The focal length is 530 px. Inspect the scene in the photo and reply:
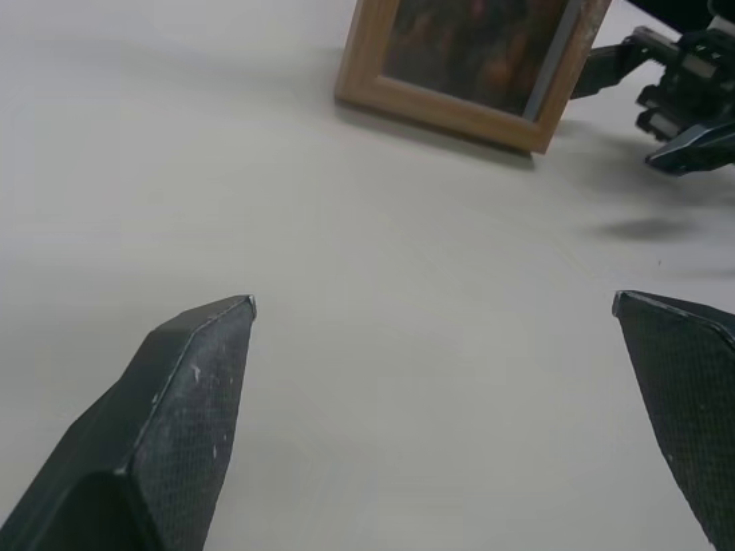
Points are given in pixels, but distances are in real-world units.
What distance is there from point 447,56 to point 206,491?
0.841ft

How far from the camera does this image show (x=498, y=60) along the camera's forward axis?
279 mm

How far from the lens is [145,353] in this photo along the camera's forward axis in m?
0.07

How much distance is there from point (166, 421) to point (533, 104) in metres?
0.28

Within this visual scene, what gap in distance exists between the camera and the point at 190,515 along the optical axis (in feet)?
0.23

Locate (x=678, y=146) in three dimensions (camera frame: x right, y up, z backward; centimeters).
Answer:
(16.4, 6.8, -27.3)

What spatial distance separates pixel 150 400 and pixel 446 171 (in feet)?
0.71

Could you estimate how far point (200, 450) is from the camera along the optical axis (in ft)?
0.24

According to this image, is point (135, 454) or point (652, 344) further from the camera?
point (652, 344)

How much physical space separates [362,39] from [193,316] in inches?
8.49

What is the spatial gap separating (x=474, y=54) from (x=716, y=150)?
0.14 m

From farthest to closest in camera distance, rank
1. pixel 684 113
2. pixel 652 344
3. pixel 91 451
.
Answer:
pixel 684 113 > pixel 652 344 > pixel 91 451

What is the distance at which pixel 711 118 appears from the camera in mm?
282

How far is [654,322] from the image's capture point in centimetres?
8.8

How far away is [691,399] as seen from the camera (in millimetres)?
77

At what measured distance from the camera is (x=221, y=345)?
8.3 cm

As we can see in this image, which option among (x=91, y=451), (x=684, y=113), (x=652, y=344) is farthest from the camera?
(x=684, y=113)

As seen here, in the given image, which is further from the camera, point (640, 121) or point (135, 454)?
point (640, 121)

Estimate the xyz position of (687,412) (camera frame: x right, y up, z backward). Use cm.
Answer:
(4.8, -2.1, -7.8)

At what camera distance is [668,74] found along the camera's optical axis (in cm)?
30.1

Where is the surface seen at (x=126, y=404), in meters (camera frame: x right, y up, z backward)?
(-0.028, -0.015, -0.062)

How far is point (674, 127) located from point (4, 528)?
0.34 m
